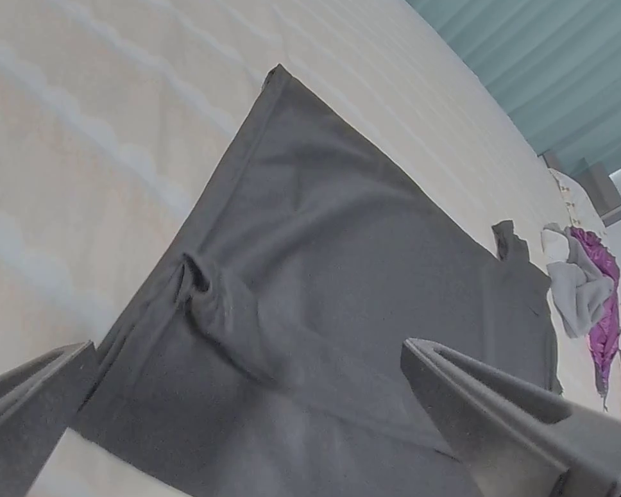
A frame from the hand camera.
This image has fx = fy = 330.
the point at (52, 365) distance to camera: 0.070 m
camera distance the point at (495, 42) minus the point at (79, 57): 1.113 m
true distance the point at (349, 302) to the point at (495, 42): 1.645 m
lens-to-point at (191, 379) distance: 0.145 m
